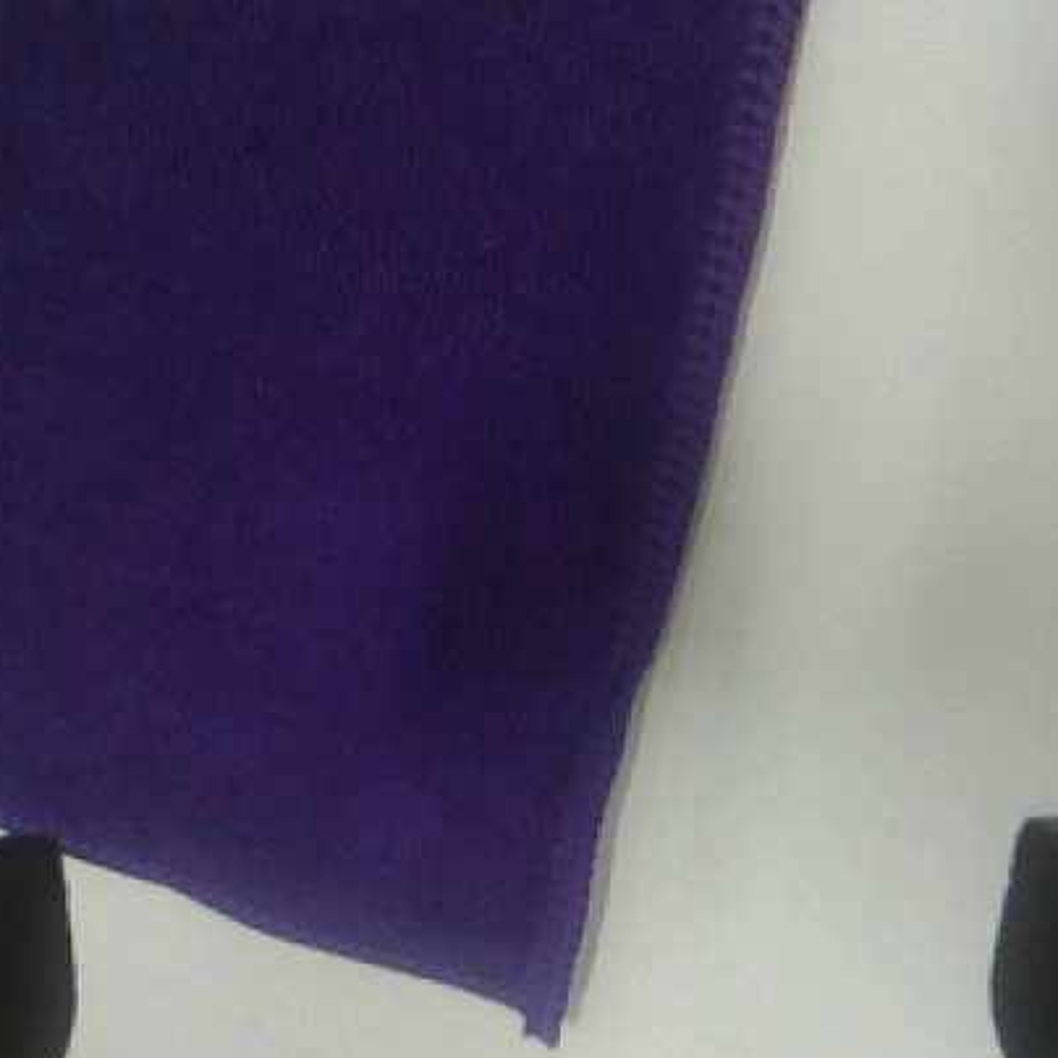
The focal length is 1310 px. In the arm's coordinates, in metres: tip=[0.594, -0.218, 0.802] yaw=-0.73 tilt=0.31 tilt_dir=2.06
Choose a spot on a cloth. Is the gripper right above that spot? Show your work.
Cloth: at (202, 386)
Where the gripper would land: (637, 720)
Gap right in the picture ≈ -0.060 m
Gap up in the picture ≈ 0.042 m
Picture right, in the arm's axes = (cos(yaw), sin(yaw)) = (cos(-0.73), sin(-0.73)) = (0.745, -0.667)
Picture up, in the arm's axes = (-sin(yaw), cos(yaw)) = (0.667, 0.745)
Move = gap right × picture right + gap up × picture up = -0.060 × (0.745, -0.667) + 0.042 × (0.667, 0.745) = (-0.017, 0.071) m
Target = tip + move = (0.594, -0.218) + (-0.017, 0.071) = (0.577, -0.147) m
Distance to move = √((-0.017)² + 0.071²) = 0.073 m
Lined up (within 0.02 m)? 0.073 ≥ 0.02, so no
